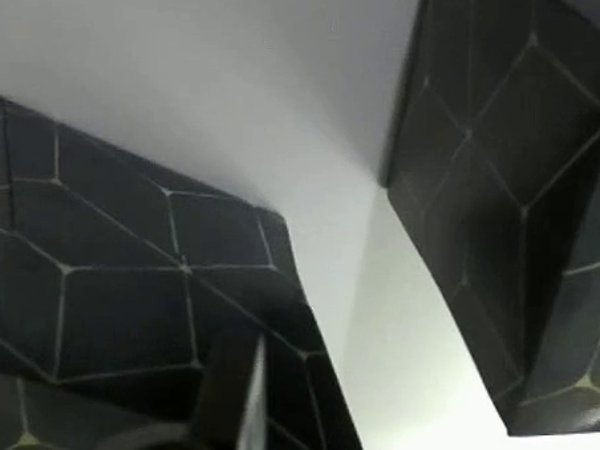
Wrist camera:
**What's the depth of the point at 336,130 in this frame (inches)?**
around 13.7in

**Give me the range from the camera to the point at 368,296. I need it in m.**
around 0.395m

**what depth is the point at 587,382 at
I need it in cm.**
around 25.0cm

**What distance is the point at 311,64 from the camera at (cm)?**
around 33.4cm

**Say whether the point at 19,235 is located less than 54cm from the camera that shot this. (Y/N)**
Y

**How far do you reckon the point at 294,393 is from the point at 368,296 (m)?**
around 0.131m

